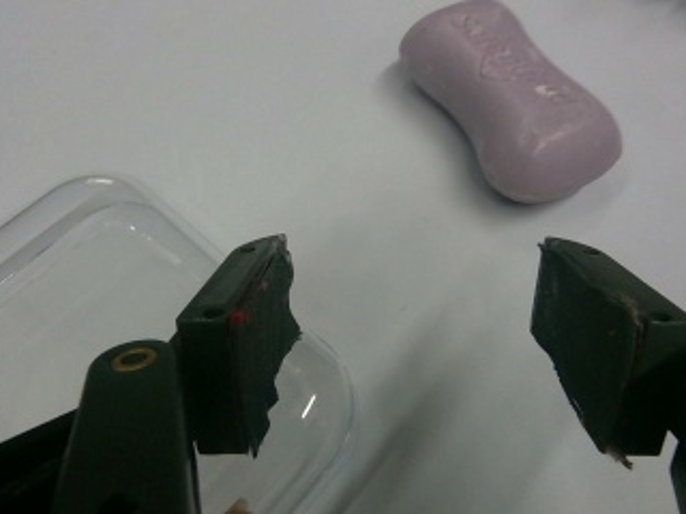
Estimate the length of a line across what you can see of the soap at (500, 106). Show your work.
True size ≈ 3.8 cm
Edges: (468, 139), (548, 61)
Size in pixels = √((548 - 468)² + (139 - 61)²) = 112 px
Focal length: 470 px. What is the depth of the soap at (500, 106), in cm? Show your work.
Distance from the camera = focal length · true size / size in pixels = 470 · 3.8 / 112 = 15.9 cm
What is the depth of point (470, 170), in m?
0.18
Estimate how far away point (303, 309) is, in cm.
15.8
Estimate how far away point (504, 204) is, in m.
0.17
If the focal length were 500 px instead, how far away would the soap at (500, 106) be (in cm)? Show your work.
Distance from the camera = focal length · true size / size in pixels = 500 · 3.8 / 112 = 17.0 cm
